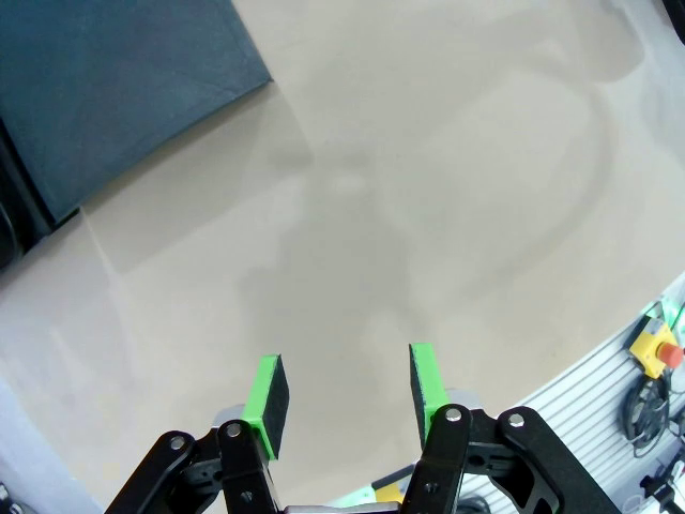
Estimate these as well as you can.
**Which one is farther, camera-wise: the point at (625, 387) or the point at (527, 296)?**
point at (625, 387)

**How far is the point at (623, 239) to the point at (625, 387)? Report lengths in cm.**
37.8

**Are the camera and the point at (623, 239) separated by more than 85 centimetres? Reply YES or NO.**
NO

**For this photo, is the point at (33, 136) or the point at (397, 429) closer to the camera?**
point at (33, 136)

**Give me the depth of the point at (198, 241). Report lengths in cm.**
33.3

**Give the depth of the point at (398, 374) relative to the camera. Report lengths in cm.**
36.7

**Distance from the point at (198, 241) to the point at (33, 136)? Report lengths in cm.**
18.0

